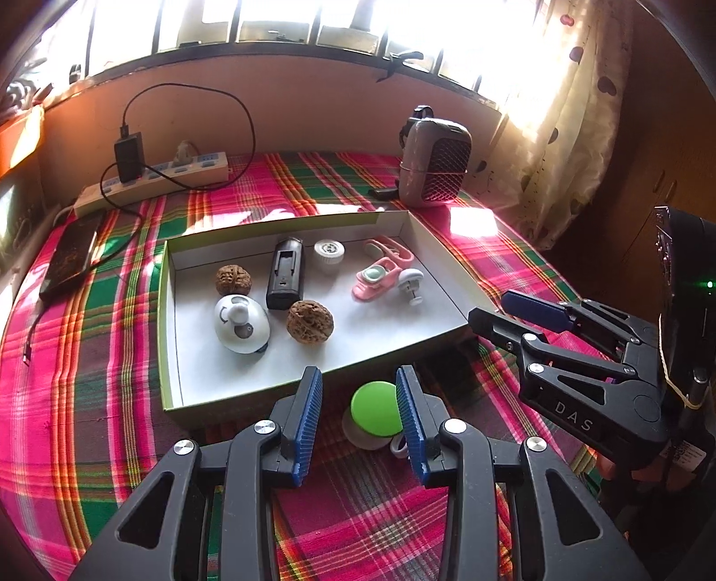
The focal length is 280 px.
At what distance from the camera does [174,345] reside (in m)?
0.16

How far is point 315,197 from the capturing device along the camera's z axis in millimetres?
342

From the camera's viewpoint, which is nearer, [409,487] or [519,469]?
[519,469]

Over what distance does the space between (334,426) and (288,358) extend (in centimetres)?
5.5

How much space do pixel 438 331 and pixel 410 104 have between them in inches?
20.10

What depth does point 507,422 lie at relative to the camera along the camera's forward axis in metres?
0.18

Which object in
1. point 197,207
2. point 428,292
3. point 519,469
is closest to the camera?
point 519,469

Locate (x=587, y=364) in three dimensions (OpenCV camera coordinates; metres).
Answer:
(0.110, 0.029, 0.095)

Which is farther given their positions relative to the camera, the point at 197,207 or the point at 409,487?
the point at 197,207

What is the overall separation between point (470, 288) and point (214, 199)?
1.016 ft

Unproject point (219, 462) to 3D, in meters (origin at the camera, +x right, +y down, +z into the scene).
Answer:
(-0.042, 0.047, 0.065)

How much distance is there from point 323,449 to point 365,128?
22.02 inches

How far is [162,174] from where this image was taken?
10.83 inches

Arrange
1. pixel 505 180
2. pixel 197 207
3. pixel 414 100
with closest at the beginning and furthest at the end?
pixel 197 207, pixel 414 100, pixel 505 180

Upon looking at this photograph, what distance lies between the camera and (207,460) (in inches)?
2.55

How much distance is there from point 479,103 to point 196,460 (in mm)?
792

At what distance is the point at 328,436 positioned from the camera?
150 millimetres

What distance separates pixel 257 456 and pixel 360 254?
0.741 ft

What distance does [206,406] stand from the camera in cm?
11.5

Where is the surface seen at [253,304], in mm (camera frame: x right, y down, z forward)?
(-72, 1, 182)

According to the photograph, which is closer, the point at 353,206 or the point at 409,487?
the point at 409,487

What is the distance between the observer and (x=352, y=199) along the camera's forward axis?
35.7cm

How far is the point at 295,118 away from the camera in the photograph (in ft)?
1.36
